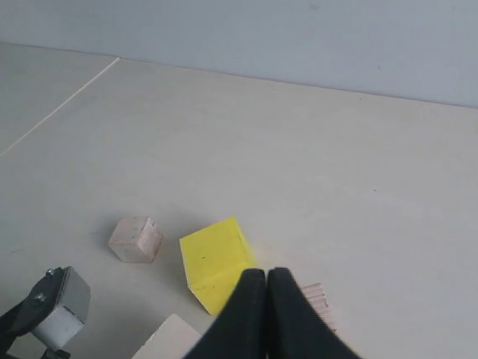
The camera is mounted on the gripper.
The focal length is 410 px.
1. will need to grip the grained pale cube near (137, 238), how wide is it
Looks like 5.6 cm.
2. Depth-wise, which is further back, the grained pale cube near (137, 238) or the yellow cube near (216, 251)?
It's the grained pale cube.
